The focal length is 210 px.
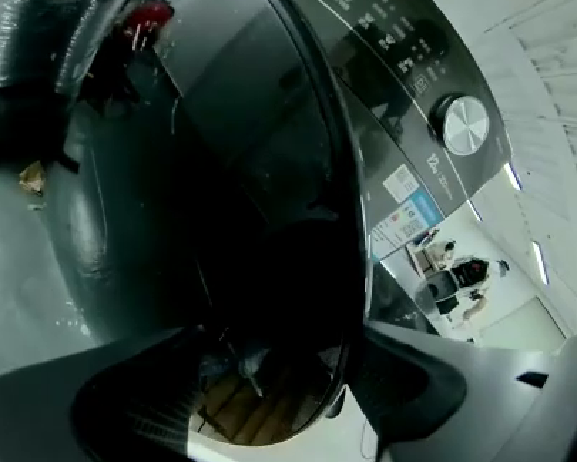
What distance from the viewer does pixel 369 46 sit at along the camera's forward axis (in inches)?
6.16

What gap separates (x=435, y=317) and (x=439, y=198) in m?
0.54

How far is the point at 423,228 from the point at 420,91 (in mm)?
171

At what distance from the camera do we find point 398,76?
169 mm

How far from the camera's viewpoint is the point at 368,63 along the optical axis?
0.17 m

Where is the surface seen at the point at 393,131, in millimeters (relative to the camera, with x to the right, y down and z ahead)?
(110, -101, 200)

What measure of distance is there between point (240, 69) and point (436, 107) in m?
0.20

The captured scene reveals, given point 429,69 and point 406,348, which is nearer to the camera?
point 406,348

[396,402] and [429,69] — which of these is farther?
[429,69]

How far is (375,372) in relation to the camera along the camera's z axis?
0.07 m

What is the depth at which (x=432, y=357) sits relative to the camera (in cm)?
4.8

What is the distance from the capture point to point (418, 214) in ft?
0.83

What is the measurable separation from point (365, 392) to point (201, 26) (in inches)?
11.47

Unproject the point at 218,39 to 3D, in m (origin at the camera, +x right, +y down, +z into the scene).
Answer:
(-0.055, -0.159, 0.135)

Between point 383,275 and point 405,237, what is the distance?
0.24 m

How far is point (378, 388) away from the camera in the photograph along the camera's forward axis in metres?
0.07

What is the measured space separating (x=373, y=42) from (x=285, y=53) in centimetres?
9.2

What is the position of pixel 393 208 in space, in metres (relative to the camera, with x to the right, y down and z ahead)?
(0.128, -0.026, 0.248)

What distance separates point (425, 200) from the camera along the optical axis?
9.52 inches

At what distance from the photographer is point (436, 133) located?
19.5 centimetres
